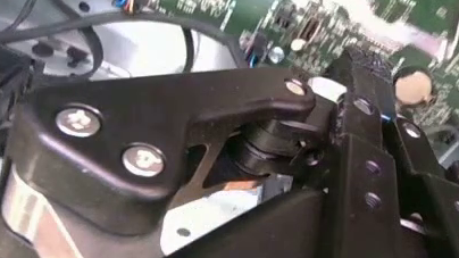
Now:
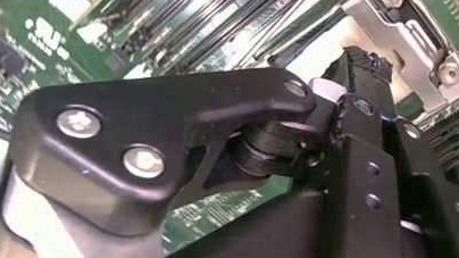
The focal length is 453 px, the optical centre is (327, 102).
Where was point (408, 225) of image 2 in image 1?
on the gripper
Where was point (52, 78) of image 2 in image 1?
out of view
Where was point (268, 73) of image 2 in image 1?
on the gripper
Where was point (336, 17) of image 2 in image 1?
out of view
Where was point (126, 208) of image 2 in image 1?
on the gripper
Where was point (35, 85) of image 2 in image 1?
out of view
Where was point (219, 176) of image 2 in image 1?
on the gripper
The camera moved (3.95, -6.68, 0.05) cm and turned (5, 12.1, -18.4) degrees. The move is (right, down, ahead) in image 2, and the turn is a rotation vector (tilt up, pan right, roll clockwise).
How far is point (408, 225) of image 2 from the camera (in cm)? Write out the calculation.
Match in image 1: it moves with the camera, so can't triangulate
Depth by eye: about 9.4 cm
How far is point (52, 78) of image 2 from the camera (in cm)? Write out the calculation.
Match in image 1: out of view, so can't triangulate
Depth by eye: about 19.7 cm
